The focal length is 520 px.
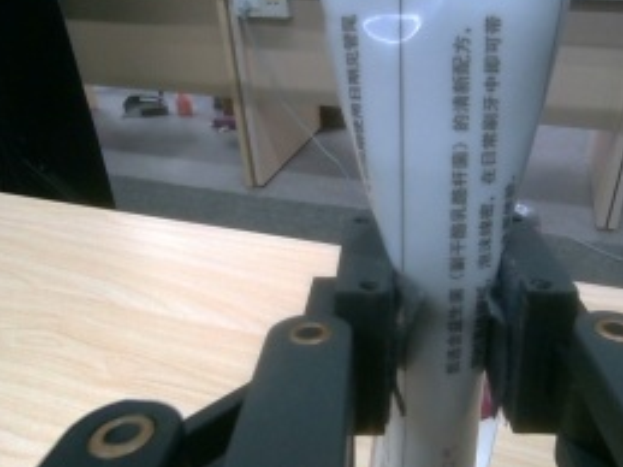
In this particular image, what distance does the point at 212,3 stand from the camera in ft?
5.133

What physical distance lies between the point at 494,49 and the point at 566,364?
44 millimetres

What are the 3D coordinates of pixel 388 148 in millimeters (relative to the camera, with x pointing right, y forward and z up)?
(11, 71, 12)

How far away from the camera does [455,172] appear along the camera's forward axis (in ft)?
0.231

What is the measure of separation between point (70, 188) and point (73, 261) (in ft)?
3.650

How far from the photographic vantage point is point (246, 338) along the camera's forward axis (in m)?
0.379

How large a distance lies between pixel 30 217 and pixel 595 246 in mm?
1443

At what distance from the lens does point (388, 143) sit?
71mm

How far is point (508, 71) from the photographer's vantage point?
0.063m

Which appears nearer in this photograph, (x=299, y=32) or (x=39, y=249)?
(x=39, y=249)

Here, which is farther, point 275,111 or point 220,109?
point 220,109

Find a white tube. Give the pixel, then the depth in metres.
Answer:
[453,107], 0.066 metres

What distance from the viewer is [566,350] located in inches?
2.79

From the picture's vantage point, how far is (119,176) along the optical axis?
6.670 feet

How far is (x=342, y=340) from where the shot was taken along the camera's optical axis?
68 mm

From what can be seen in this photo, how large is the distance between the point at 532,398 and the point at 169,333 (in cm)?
34.6

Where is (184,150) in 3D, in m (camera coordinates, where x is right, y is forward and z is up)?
(-0.500, 2.173, 0.335)

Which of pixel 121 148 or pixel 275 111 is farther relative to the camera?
pixel 121 148
